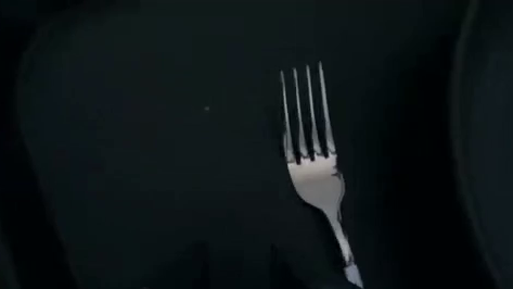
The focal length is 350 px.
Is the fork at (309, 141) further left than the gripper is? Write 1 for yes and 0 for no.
0

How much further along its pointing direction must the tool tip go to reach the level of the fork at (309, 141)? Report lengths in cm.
3.2

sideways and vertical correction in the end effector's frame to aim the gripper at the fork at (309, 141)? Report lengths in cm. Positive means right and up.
[2.6, 3.1]

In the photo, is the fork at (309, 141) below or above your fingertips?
above

